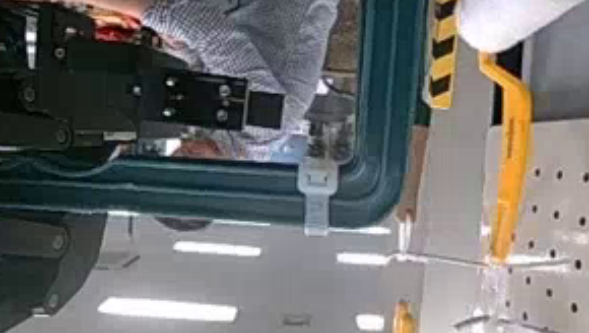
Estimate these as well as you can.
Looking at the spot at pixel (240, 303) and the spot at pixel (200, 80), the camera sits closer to the spot at pixel (200, 80).
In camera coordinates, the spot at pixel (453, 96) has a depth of 7 feet.
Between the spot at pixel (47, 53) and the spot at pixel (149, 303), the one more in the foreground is the spot at pixel (47, 53).
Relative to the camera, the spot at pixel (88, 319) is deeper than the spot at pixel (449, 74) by 5 feet.
